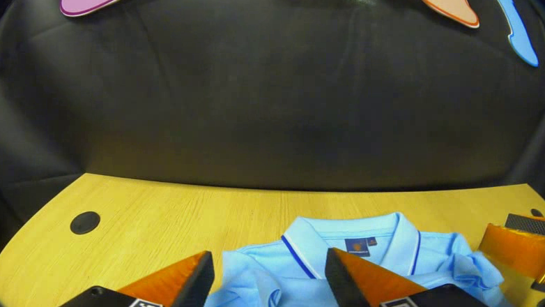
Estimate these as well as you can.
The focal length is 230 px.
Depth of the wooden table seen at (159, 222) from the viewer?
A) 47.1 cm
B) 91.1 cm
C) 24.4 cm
C) 24.4 cm
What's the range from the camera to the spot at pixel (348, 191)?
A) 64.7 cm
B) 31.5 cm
B) 31.5 cm
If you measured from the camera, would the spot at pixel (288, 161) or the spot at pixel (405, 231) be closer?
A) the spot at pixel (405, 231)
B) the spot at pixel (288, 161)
A) the spot at pixel (405, 231)
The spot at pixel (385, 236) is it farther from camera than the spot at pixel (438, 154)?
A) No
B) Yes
A) No
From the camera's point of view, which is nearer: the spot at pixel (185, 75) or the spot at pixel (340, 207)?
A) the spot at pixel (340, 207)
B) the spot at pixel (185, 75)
B) the spot at pixel (185, 75)
